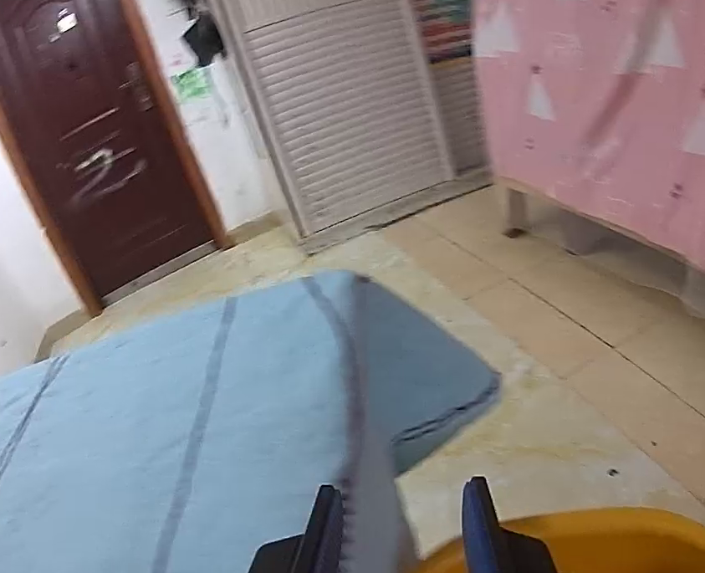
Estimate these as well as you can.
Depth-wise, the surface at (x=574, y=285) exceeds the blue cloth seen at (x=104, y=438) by 1.3 m.
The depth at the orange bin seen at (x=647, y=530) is 0.2 m.
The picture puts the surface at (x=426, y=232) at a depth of 2.2 m.
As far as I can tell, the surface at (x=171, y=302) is 2.4 m from the camera.
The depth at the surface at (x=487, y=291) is 1.7 m.
